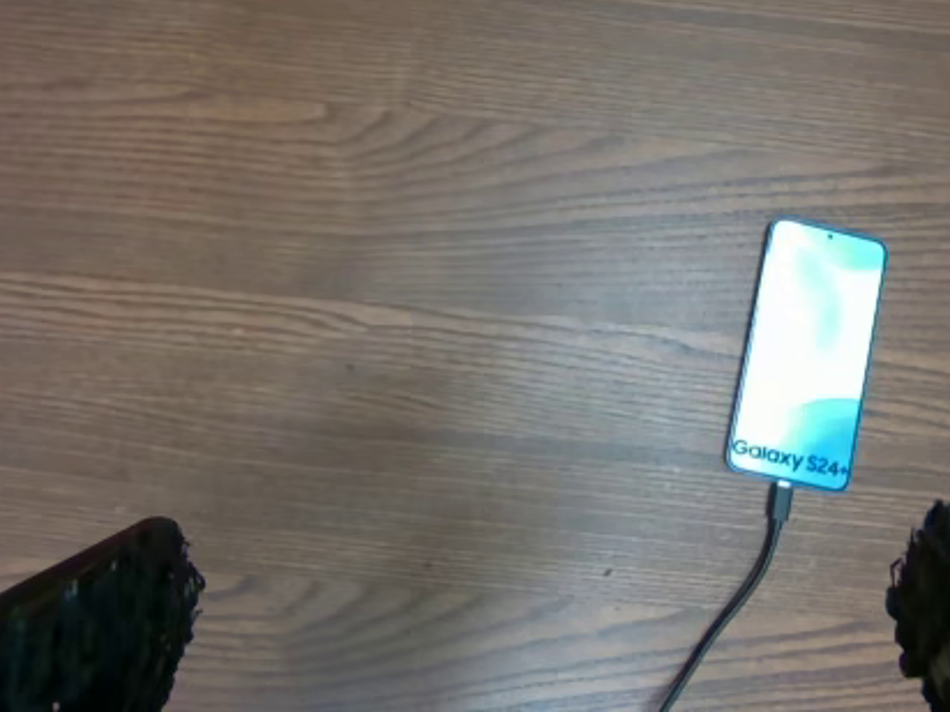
### Sideways move to line up with the phone @ column 817, row 300, please.
157 millimetres to the right

### How much more forward travel do the fingers need to be level with the phone @ column 817, row 300?
340 millimetres

